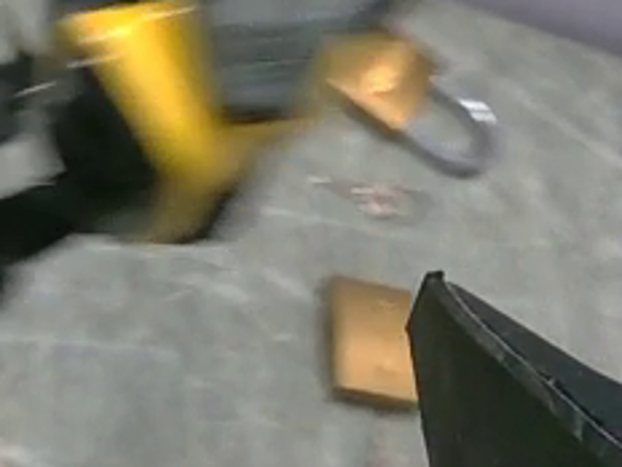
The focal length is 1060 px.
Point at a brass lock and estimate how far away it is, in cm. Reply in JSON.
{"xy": [371, 360], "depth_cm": 46.5}
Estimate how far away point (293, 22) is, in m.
0.136
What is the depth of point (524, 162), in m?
0.599
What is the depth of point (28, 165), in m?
0.474
